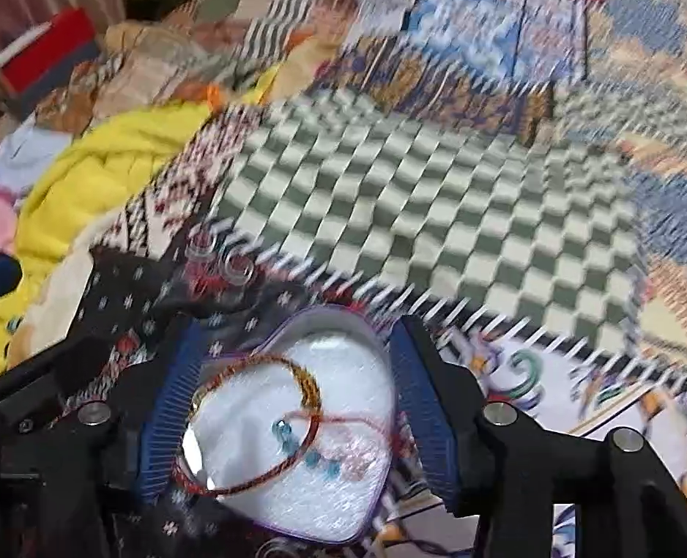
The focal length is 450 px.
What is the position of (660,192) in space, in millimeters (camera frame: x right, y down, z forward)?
(226, -50, 258)

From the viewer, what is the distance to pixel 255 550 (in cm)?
17.2

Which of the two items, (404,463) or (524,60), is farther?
(524,60)

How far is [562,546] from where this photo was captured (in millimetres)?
156

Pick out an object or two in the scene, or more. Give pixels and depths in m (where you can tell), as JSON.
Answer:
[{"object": "red braided bracelet", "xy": [262, 428]}, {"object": "purple heart-shaped box", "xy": [320, 503], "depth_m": 0.161}]

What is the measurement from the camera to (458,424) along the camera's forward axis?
83 mm

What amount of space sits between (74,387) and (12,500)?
62mm

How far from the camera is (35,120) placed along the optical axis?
2.053ft

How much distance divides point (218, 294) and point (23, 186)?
0.53m

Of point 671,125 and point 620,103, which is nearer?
point 671,125

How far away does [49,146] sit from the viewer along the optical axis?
57.4 centimetres

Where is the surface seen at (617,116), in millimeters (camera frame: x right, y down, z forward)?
(256, -136, 341)

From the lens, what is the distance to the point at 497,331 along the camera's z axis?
194 mm

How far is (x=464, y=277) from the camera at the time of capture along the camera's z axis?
8.32 inches

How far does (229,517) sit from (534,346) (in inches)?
6.03

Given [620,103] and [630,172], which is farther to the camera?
[620,103]

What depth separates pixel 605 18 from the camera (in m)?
0.43

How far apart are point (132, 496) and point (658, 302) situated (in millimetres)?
234
